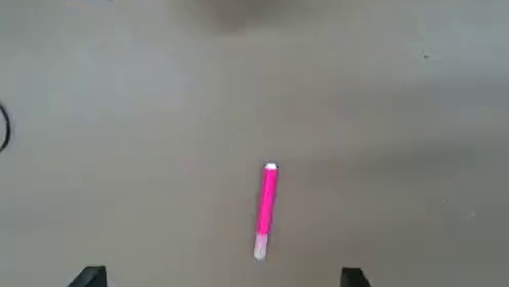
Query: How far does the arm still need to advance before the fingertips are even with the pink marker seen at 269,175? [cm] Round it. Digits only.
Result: 37
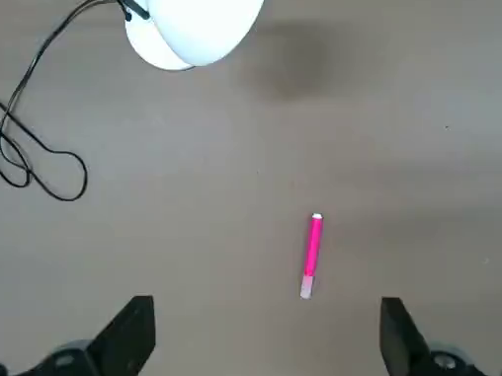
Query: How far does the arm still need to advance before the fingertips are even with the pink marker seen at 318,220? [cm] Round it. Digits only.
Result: 43
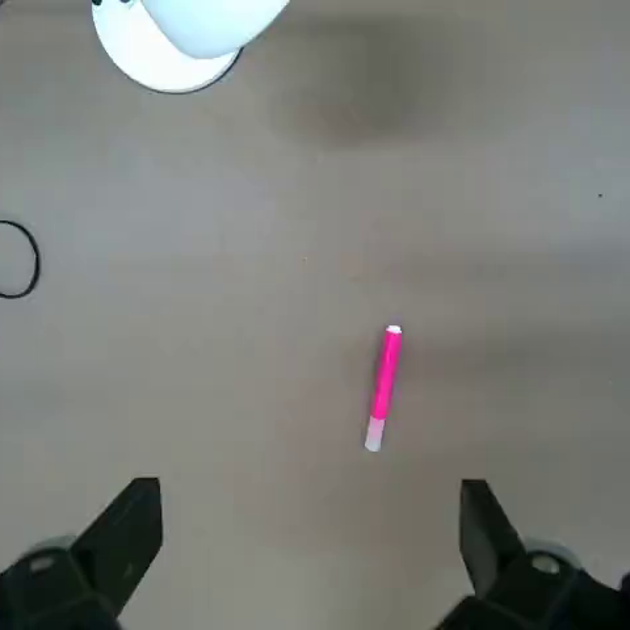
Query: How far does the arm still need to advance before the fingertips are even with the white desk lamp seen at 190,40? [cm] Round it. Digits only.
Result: 10
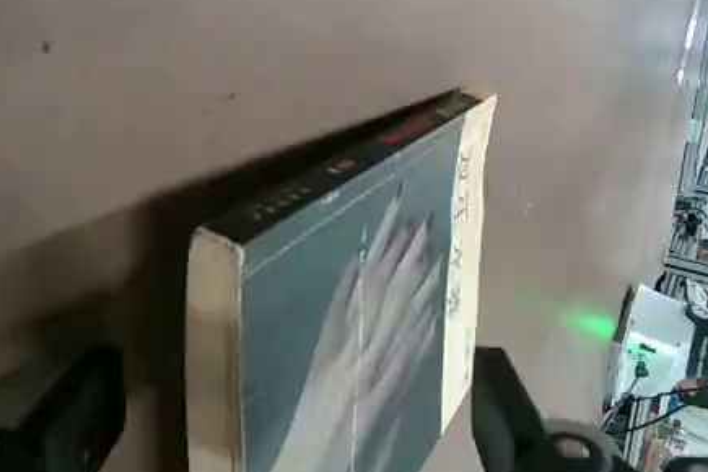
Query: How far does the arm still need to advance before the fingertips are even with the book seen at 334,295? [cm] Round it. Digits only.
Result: 2
